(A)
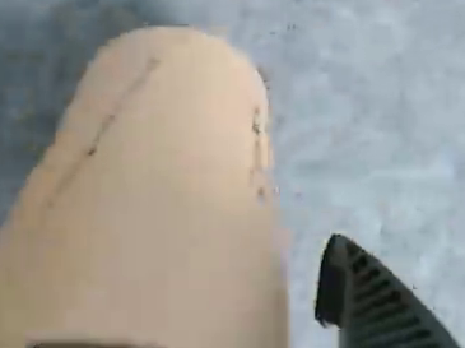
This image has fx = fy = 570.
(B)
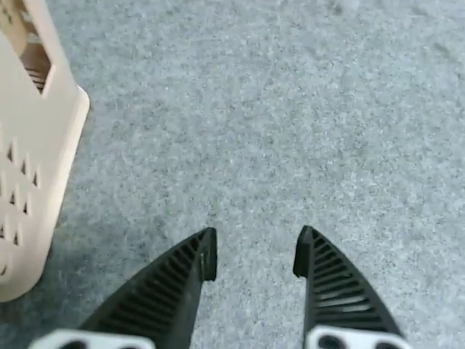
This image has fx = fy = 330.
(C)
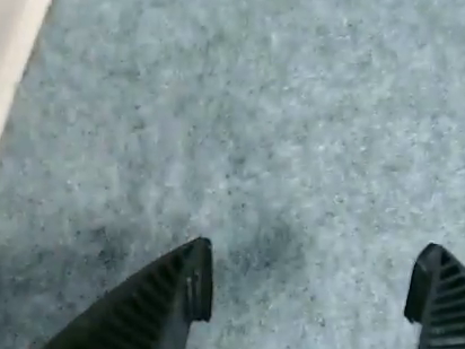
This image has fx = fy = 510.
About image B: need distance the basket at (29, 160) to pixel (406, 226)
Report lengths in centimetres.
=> 24.5 cm.
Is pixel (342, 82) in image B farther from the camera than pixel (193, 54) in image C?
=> Yes.
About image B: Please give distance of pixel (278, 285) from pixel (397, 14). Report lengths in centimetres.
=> 29.9 cm.
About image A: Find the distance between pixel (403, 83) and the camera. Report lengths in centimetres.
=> 20.8 cm.
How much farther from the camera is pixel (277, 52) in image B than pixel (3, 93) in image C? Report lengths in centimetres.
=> 13.3 cm.
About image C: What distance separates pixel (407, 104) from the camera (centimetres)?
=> 16.4 cm.
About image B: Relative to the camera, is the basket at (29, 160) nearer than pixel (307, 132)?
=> Yes.
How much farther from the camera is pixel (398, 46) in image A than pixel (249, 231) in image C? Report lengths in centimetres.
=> 5.5 cm.
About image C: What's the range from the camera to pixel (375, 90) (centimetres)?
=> 16.4 cm.
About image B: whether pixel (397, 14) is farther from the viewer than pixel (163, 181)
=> Yes.
